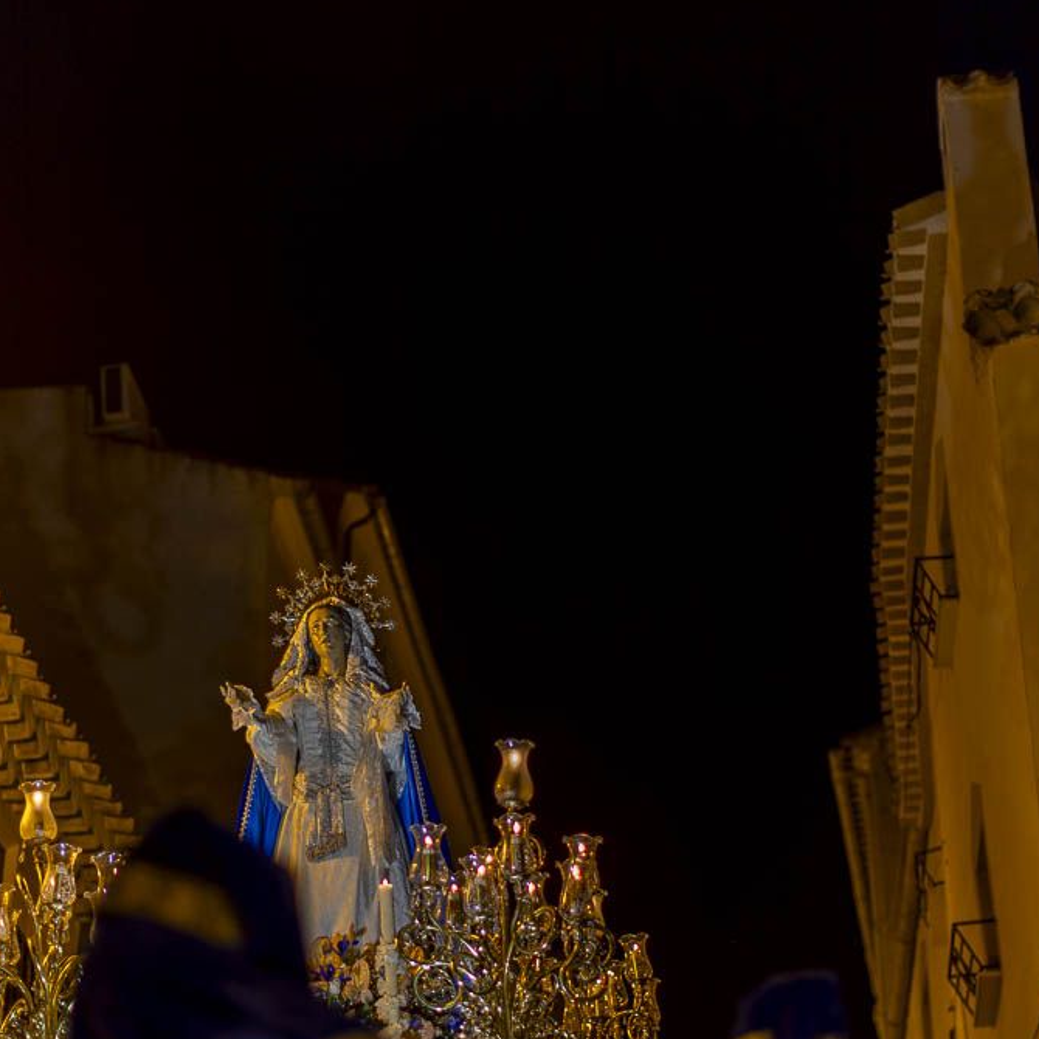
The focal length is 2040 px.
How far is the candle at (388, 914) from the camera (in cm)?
928.9
